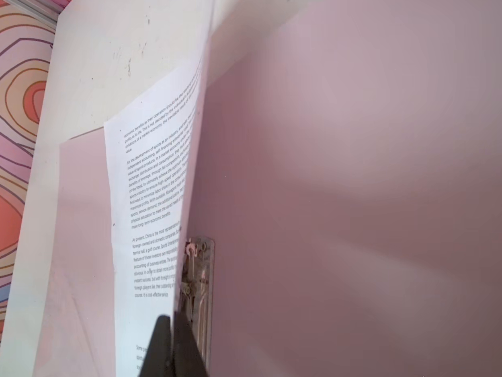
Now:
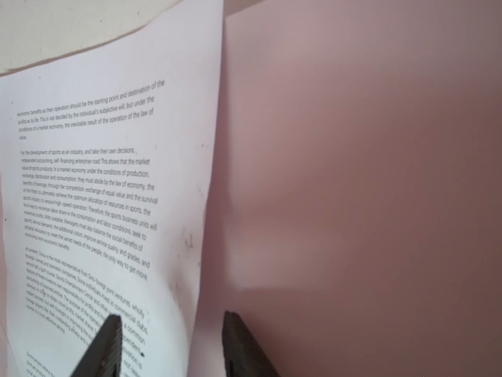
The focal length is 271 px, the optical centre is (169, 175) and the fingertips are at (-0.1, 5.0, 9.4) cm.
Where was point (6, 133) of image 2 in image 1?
[115, 154]
